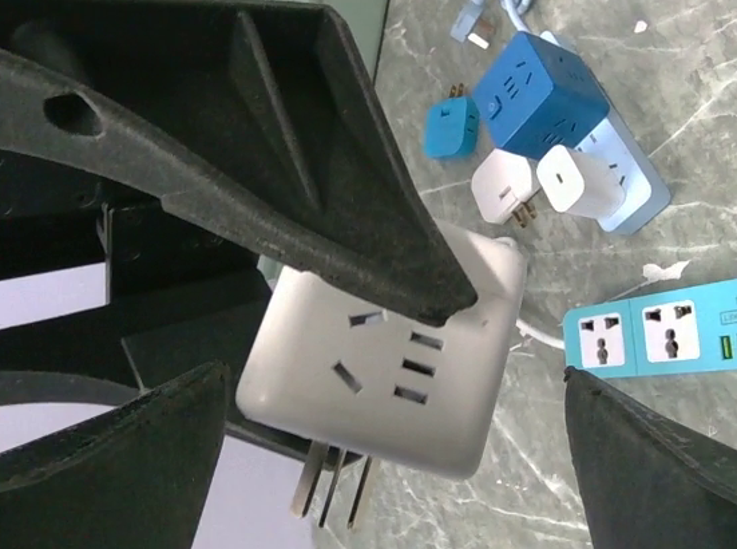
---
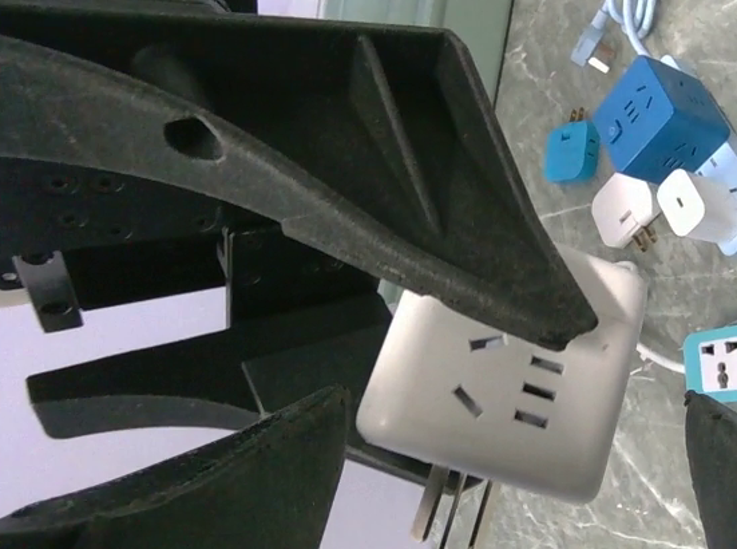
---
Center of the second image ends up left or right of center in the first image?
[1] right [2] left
2
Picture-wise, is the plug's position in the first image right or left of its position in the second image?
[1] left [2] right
1
